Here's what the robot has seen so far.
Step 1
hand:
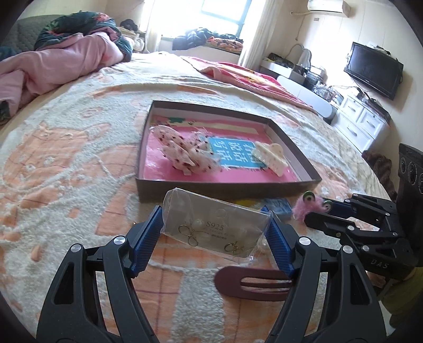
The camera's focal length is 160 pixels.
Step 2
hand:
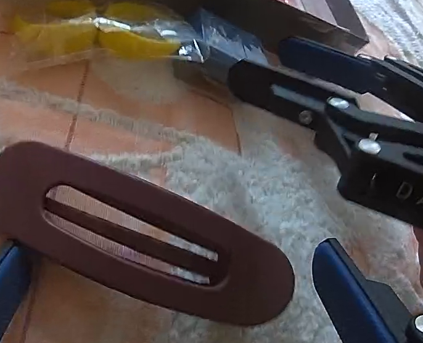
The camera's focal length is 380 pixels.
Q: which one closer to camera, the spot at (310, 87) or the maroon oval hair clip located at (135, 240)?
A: the maroon oval hair clip located at (135, 240)
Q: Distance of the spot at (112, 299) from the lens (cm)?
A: 11.7 centimetres
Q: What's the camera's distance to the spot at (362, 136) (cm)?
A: 12.3 centimetres
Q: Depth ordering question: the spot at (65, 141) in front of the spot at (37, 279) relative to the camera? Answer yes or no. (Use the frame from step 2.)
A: no
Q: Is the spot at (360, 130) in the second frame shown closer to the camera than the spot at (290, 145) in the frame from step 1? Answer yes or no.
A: yes
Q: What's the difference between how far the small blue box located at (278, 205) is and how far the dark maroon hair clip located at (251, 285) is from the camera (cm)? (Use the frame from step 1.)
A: 7.9 centimetres
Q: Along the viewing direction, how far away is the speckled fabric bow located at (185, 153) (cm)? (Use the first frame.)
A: 20.9 centimetres
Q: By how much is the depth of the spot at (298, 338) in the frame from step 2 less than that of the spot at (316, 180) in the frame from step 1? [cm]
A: 9.0 centimetres
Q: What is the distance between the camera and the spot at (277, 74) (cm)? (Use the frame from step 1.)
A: 211.6 centimetres
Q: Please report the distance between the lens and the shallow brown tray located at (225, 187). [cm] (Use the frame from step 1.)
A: 18.8 centimetres
